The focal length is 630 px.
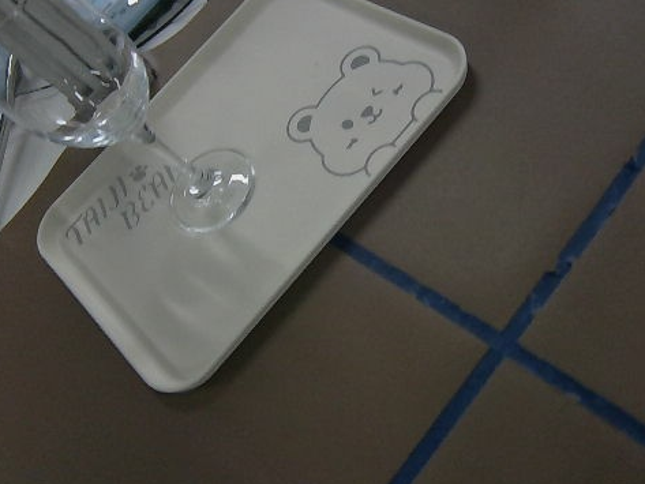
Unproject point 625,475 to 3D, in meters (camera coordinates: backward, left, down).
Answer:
(-0.288, -0.141, 0.109)

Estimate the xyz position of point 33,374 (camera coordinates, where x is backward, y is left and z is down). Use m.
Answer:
(-0.468, 0.206, 0.094)

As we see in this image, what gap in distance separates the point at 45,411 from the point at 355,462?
233mm

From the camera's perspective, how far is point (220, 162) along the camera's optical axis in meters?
0.454

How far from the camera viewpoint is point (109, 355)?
1.444 feet

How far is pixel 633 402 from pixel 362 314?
0.492 ft

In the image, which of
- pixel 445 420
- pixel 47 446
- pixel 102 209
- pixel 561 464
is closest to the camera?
pixel 561 464

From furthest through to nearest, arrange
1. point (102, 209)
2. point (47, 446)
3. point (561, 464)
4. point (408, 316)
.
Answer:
1. point (102, 209)
2. point (47, 446)
3. point (408, 316)
4. point (561, 464)

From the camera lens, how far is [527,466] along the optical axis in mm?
306

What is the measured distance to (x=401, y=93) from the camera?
0.416 metres

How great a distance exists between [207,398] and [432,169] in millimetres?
197

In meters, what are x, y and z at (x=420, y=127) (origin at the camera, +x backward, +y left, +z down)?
(-0.406, -0.063, -0.074)

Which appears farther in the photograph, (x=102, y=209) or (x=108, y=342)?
(x=102, y=209)

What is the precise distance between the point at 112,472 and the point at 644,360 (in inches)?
12.60

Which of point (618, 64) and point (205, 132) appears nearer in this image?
point (618, 64)

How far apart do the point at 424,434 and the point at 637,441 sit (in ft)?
0.344

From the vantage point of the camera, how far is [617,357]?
0.996 ft

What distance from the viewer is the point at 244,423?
38.0cm

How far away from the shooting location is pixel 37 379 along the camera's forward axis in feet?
1.523

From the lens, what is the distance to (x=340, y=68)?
45.7 cm

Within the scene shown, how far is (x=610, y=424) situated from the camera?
29.8cm

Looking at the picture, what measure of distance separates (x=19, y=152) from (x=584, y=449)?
0.616 m

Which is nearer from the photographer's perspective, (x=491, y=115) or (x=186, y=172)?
(x=491, y=115)
